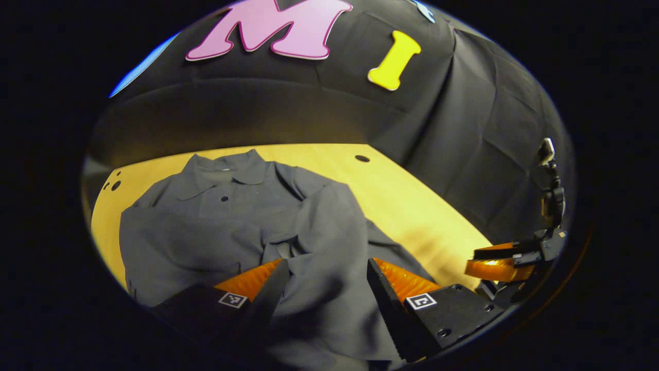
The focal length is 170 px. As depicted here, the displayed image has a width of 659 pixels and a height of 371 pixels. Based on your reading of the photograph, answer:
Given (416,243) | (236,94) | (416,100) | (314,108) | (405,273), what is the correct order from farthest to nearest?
(416,100)
(314,108)
(236,94)
(416,243)
(405,273)

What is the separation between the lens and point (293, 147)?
0.511 metres

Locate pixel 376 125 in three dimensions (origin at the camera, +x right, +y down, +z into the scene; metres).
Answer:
(0.188, -0.287, 0.596)

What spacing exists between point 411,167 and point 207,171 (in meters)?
0.773

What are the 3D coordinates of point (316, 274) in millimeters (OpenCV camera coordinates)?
(-16, 122, 180)

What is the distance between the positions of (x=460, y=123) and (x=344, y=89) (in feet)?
1.543

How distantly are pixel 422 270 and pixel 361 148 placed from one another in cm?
52.7

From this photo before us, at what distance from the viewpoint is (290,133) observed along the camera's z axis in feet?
1.615

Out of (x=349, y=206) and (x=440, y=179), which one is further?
(x=440, y=179)

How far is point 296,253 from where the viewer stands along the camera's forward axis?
0.678 ft

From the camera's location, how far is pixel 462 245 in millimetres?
265

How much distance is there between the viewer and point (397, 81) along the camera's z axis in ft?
1.394

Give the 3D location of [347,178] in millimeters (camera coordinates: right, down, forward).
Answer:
(44, -30, 407)

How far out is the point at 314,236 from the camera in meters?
0.227

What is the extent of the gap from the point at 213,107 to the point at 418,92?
2.359ft

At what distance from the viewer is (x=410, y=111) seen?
0.571 m

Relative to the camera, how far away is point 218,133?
0.375 meters

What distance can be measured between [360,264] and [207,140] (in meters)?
0.524

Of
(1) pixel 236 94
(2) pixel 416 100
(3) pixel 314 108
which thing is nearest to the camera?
(1) pixel 236 94

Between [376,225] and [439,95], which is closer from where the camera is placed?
[376,225]

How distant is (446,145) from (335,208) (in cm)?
58.1

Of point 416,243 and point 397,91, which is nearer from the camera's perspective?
point 416,243

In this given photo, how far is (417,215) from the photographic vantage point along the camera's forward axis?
32.6 centimetres
